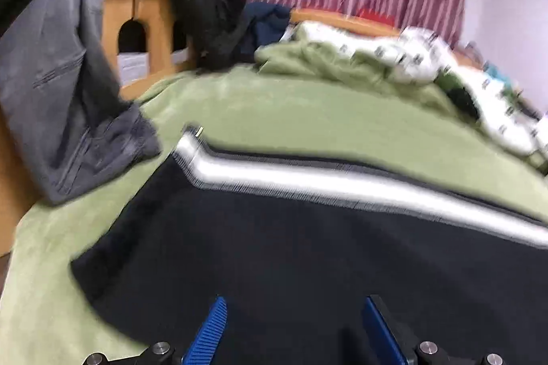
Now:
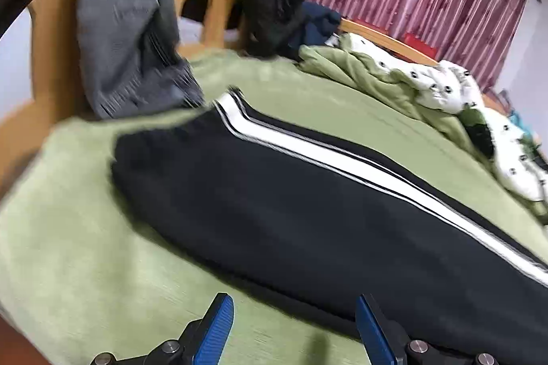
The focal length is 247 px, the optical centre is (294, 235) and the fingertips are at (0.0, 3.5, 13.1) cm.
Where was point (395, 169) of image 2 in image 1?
[380, 171]
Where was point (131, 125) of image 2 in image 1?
[89, 201]
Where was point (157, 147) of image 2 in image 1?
[118, 232]
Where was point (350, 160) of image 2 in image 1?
[329, 179]
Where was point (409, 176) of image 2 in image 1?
[398, 174]
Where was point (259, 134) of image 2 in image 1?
[224, 176]
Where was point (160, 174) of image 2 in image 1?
[128, 260]
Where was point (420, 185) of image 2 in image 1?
[411, 183]
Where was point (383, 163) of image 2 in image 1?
[365, 169]
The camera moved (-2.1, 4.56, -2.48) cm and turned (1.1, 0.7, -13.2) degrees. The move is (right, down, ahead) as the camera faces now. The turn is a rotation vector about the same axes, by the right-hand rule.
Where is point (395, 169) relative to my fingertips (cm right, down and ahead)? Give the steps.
Match in image 1: (380, 171)
Lens distortion: too large to triangulate
Estimated depth ≈ 29.2 cm
Right of the camera ≈ 13.0 cm
Down from the camera ≈ -8.5 cm
Offset = (right, down, depth) - fingertips = (13.0, -8.5, 29.2) - (0.0, 3.5, 13.1) = (13.0, -12.0, 16.1) cm
Would the fingertips close on that exact spot? no
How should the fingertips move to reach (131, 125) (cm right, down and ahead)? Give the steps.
Match in image 1: (89, 201)
Lens distortion: too large to triangulate
Estimated depth ≈ 22.1 cm
Right of the camera ≈ -19.0 cm
Down from the camera ≈ -12.7 cm
Offset = (right, down, depth) - fingertips = (-19.0, -12.7, 22.1) - (0.0, 3.5, 13.1) = (-19.0, -16.2, 9.0) cm
Would the fingertips close on that exact spot? no
